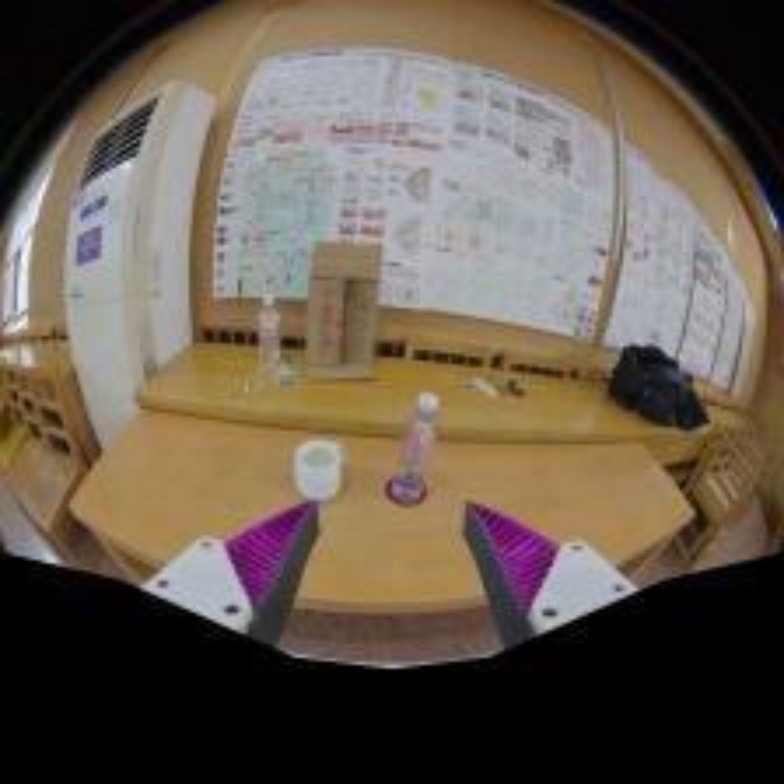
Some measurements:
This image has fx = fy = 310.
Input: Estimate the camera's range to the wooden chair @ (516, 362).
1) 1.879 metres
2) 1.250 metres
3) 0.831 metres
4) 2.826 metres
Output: 2)
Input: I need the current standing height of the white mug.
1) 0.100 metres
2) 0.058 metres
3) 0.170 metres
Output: 1)
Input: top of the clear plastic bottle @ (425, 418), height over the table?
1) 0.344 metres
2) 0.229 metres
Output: 2)
